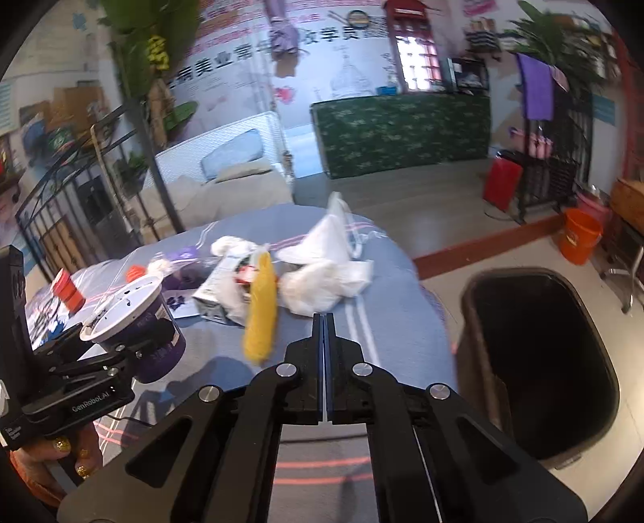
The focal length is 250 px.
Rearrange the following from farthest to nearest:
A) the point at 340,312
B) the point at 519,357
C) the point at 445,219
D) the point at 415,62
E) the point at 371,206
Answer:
the point at 415,62
the point at 371,206
the point at 445,219
the point at 519,357
the point at 340,312

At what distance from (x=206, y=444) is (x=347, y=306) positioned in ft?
0.722

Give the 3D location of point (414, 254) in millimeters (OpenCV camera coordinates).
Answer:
(423, -34, 1107)

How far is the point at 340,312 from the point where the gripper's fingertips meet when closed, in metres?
0.126

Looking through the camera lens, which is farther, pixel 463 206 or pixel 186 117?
pixel 186 117

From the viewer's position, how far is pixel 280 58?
169.2 cm

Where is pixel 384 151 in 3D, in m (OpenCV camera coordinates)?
(0.534, -0.976, 2.014)

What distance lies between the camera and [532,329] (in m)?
0.311

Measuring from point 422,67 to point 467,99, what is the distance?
0.586 metres

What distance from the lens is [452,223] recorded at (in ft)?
4.060

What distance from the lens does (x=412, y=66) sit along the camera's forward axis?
6.046 ft

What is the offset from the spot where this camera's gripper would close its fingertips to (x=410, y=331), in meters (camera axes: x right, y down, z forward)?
(0.078, 0.028, 0.082)

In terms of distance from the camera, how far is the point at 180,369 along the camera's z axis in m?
0.227

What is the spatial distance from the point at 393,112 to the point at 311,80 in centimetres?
85.7

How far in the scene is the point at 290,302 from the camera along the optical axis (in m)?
0.244

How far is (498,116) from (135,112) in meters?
2.896

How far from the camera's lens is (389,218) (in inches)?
55.53

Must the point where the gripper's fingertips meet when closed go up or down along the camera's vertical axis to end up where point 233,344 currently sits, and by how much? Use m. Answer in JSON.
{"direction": "down", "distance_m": 0.057}

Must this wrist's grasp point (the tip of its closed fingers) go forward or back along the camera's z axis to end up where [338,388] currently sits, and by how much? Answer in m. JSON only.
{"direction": "back", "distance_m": 0.058}

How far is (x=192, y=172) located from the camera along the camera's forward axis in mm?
1606

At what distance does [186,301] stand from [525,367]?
0.603 m

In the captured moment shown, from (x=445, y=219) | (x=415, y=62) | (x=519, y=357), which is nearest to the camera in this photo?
(x=519, y=357)

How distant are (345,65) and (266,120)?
1.133 m

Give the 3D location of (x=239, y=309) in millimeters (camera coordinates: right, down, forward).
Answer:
(-94, 53, 262)

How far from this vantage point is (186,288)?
34.2 cm

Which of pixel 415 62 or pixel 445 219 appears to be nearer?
pixel 445 219
